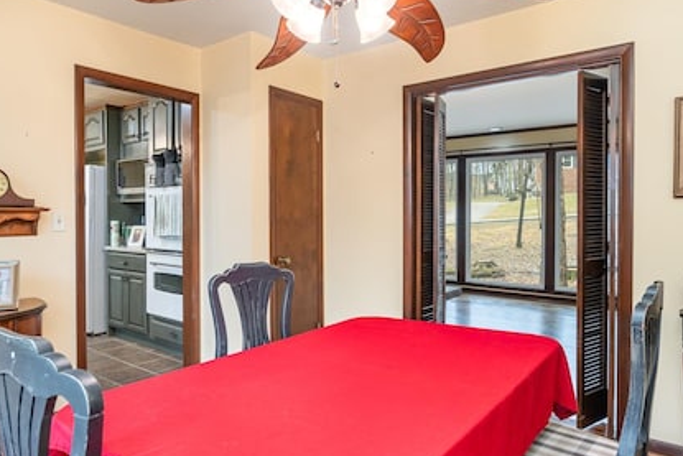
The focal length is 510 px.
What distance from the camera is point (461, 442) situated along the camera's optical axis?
1119 mm

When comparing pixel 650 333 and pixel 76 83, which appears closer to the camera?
pixel 650 333

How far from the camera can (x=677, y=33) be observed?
8.74ft

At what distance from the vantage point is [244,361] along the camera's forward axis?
1711mm

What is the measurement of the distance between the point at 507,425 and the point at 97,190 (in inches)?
190

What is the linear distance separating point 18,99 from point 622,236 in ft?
11.2

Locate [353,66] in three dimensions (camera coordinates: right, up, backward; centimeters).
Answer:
(8, 125, -391)

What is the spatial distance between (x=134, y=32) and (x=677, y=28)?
3182 millimetres

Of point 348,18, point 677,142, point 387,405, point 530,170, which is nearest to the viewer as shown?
point 387,405

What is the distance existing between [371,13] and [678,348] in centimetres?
236

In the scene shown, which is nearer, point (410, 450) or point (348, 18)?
point (410, 450)

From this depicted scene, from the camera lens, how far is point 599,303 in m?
2.95

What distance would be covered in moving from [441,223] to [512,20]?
1401 millimetres

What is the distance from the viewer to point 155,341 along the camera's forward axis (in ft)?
15.6

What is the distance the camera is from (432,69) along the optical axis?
3.51 m

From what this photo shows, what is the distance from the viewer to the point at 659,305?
155 centimetres

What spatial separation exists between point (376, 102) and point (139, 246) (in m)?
2.78

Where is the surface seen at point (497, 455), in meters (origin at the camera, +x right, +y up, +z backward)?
(0.39, -0.57, -1.29)

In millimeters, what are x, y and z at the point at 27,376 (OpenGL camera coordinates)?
(-521, -245, -819)

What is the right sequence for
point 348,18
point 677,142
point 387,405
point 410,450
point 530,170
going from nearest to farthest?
1. point 410,450
2. point 387,405
3. point 677,142
4. point 348,18
5. point 530,170

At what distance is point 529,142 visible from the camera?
759cm

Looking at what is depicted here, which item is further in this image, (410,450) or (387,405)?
(387,405)

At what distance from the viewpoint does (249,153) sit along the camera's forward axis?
11.4 ft
